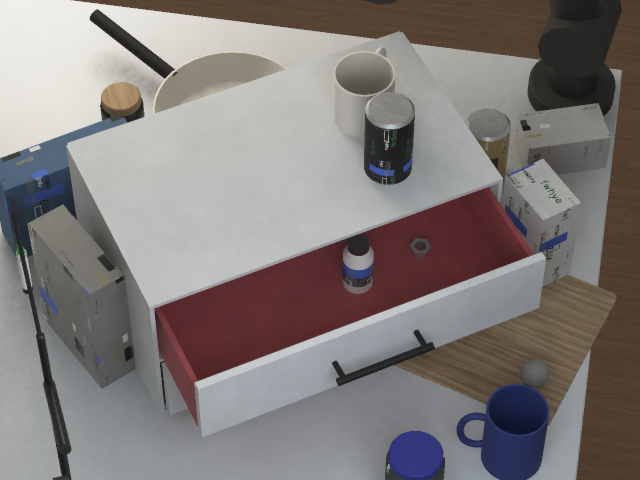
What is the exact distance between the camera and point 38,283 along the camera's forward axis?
2.867 m

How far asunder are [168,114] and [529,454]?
688mm

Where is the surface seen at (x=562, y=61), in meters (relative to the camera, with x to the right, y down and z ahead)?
(0.367, -0.270, 3.078)

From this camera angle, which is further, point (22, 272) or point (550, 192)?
point (550, 192)

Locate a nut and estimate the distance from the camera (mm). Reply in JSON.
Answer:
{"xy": [419, 253], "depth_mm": 2828}

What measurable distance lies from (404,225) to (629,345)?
50.86 inches

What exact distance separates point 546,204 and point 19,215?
755 mm

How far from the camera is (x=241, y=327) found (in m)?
2.763

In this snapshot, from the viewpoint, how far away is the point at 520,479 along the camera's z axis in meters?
2.761

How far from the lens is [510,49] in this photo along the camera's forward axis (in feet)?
14.944

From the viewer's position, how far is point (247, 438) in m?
2.808

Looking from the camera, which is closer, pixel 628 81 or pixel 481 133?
pixel 481 133

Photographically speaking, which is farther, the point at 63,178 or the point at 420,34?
the point at 420,34

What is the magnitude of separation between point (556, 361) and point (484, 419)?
218mm

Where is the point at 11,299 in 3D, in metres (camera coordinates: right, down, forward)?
(-0.449, 0.087, 2.958)

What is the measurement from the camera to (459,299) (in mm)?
2681

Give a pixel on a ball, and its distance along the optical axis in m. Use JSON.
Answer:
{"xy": [535, 373], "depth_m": 2.832}

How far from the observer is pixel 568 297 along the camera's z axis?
2960 mm

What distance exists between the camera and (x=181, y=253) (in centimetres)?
269.2
